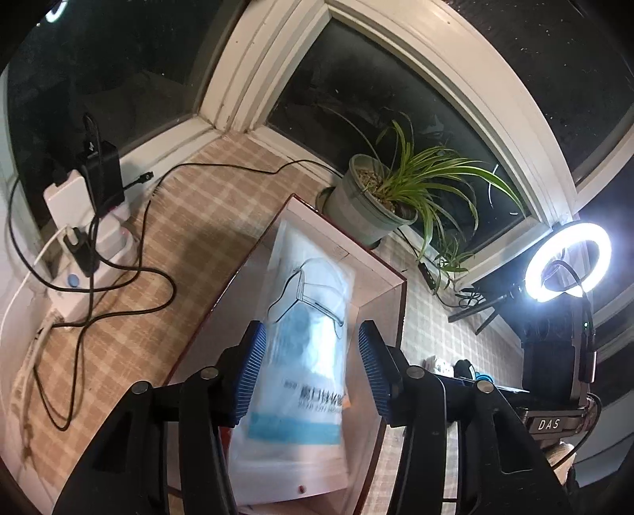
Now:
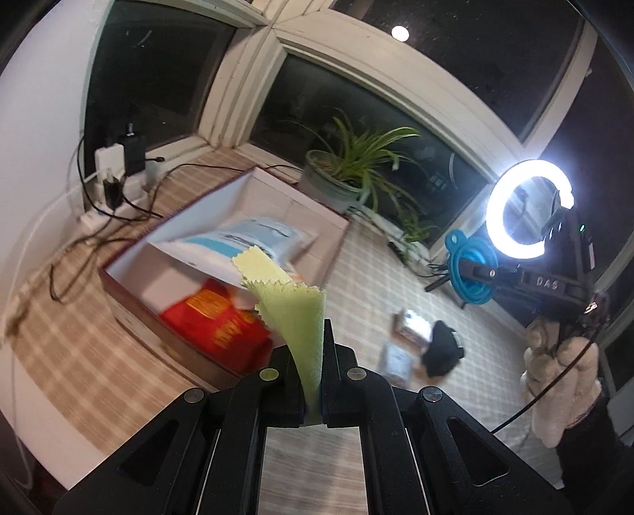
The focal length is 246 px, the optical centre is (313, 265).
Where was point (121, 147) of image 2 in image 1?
[81, 179]
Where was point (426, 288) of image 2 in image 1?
[450, 318]
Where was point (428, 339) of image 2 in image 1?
hidden
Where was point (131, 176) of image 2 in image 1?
[105, 217]
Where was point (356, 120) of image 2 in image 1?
[409, 120]
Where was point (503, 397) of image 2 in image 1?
hidden
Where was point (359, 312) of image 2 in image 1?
hidden
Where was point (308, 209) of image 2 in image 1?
[358, 260]
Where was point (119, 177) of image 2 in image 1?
[87, 227]
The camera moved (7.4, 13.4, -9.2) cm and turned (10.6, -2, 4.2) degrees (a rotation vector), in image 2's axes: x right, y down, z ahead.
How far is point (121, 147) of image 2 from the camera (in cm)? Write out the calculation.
Same point in image 1: (81, 179)
Lens distortion: too large to triangulate
Estimated depth ≈ 23.4 cm
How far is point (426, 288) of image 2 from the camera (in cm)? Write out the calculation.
Same point in image 1: (450, 318)
Lens distortion: too large to triangulate
Estimated depth ≈ 55.8 cm
